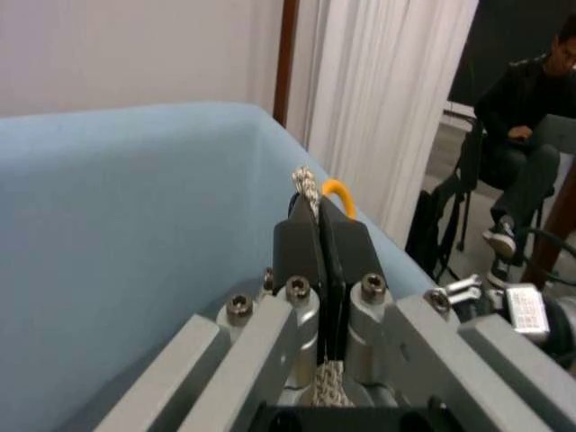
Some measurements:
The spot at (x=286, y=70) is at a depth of 85 centimetres.
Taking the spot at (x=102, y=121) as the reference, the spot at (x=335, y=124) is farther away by 70 centimetres.
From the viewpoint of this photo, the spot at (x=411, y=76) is 100 centimetres away.
